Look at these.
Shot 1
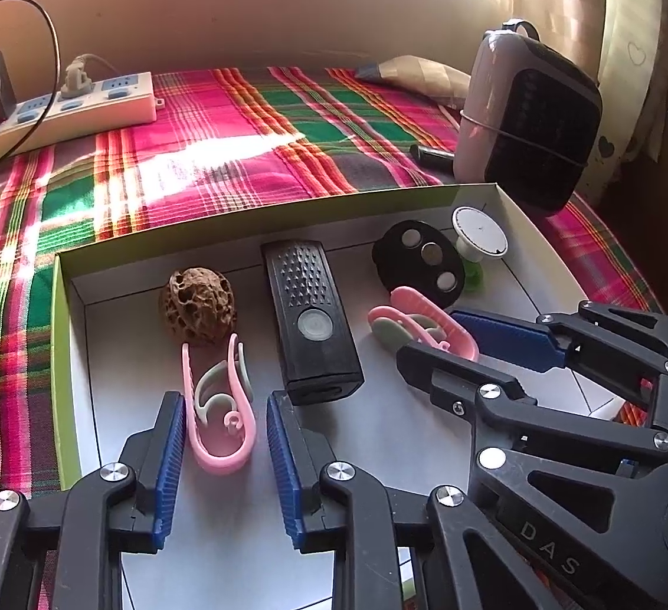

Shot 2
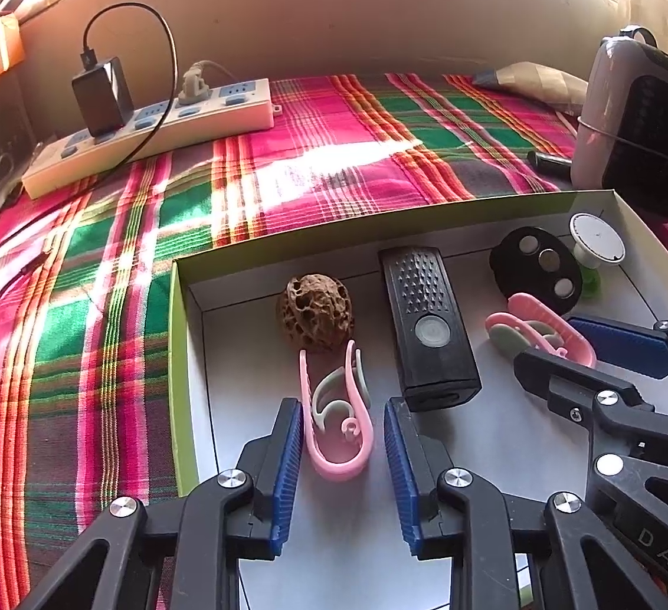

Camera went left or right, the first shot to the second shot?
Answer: Left
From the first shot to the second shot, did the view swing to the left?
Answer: Yes
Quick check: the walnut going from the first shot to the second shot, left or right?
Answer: Right
